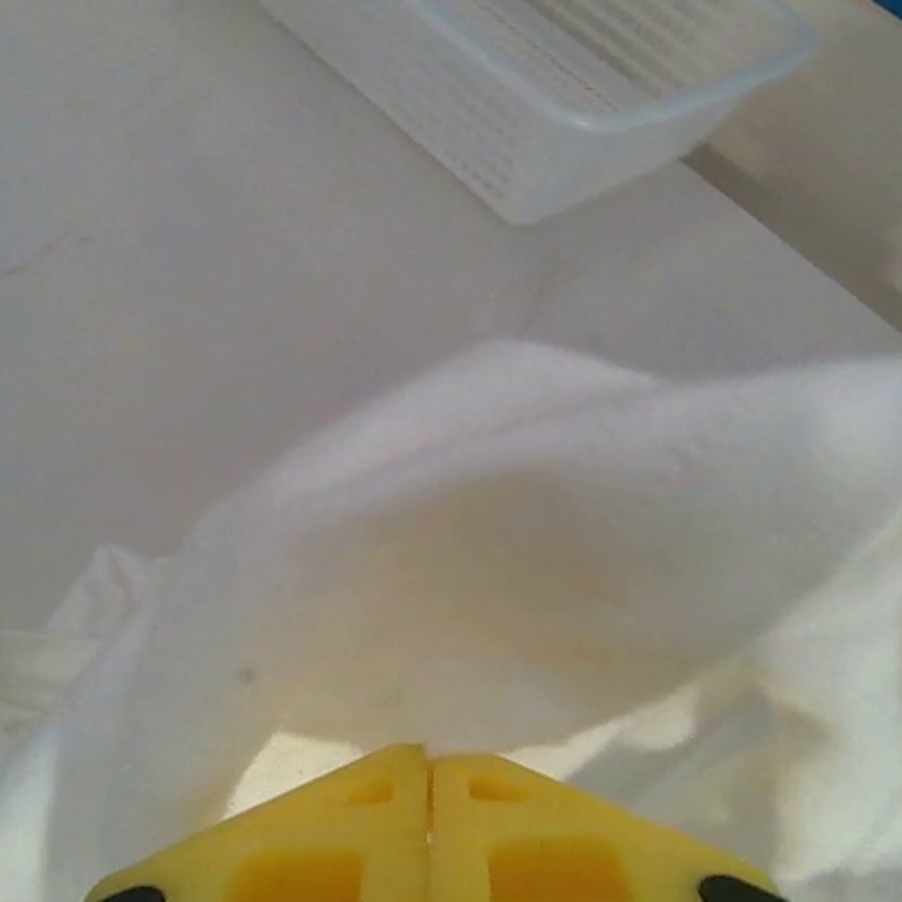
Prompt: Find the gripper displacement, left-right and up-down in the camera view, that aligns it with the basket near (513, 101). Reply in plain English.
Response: The in-plane displacement between the gripper axis and the basket amounts to 4.3 centimeters to the right and 5.3 centimeters up.

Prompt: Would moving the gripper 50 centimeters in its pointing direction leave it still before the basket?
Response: no

